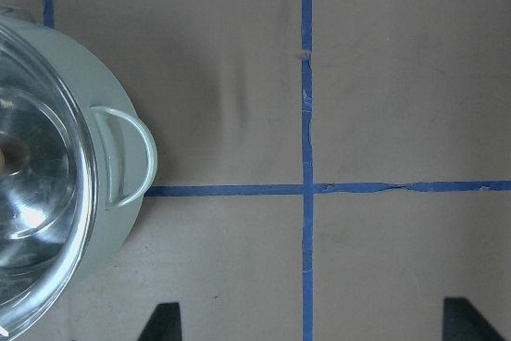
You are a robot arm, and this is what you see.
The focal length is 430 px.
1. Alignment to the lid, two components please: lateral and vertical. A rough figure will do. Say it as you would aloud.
left: twenty-two centimetres; up: three centimetres
